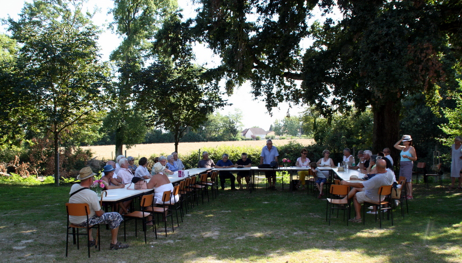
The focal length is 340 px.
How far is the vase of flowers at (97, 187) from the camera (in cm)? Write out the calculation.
Opposite edges: (103, 181), (94, 191)
Real size ≈ 23.1 cm
Size in the image = sqrt((103 - 94)^2 + (191 - 181)^2) = 13 px
Depth = focal length * real size / size in the image = 340 * 23.1 / 13 = 604.2 cm
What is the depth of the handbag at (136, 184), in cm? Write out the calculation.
Opposite edges: (126, 187), (147, 187)
Real size ≈ 39.3 cm
Size in the image = 147 - 126 = 21 px
Depth = focal length * real size / size in the image = 340 * 39.3 / 21 = 636.3 cm
